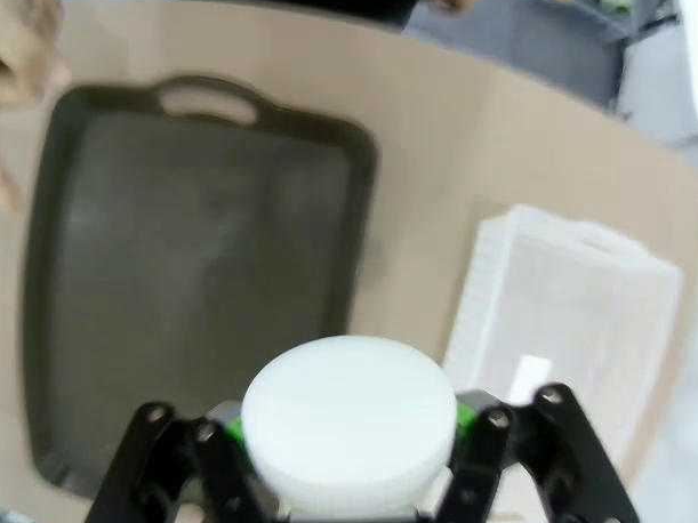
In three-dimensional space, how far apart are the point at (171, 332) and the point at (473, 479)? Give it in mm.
about 306 millimetres
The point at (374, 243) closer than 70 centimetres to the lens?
yes
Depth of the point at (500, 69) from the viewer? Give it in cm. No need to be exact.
about 35 centimetres
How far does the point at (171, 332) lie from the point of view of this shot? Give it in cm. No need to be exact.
about 33 centimetres
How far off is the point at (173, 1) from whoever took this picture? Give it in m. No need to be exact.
about 0.30 metres
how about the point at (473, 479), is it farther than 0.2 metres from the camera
no
